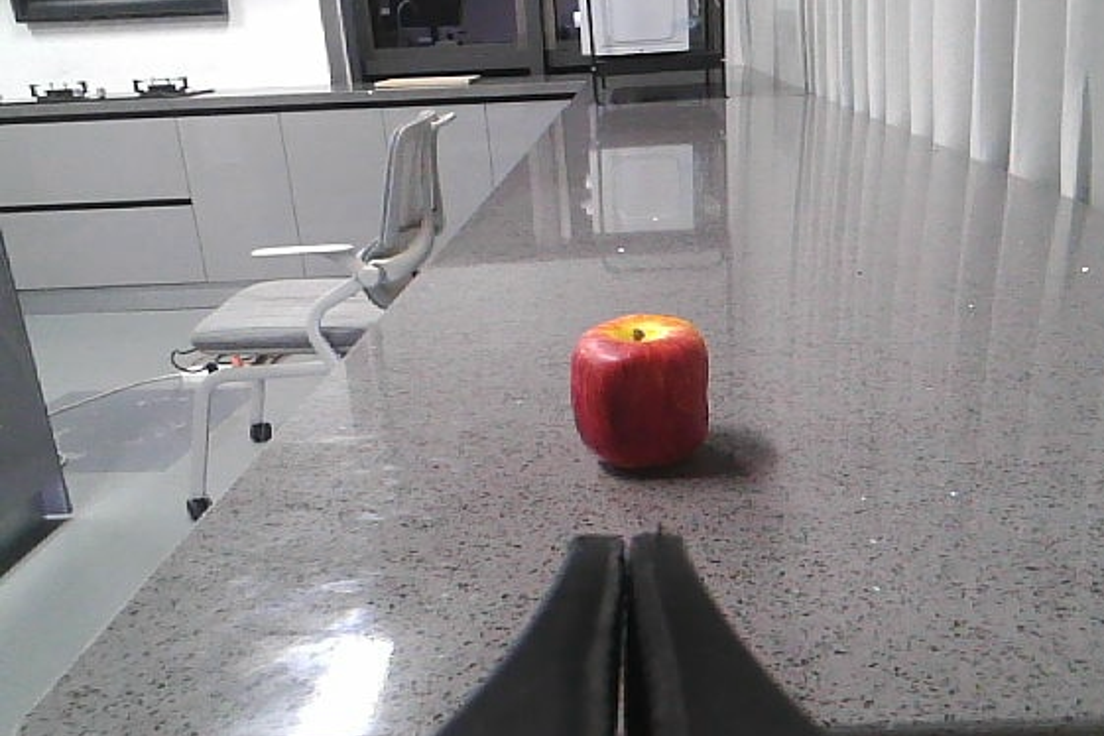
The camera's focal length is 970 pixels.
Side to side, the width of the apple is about 0.06 meters.
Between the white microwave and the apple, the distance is 2.39 meters.
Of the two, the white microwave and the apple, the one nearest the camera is the apple.
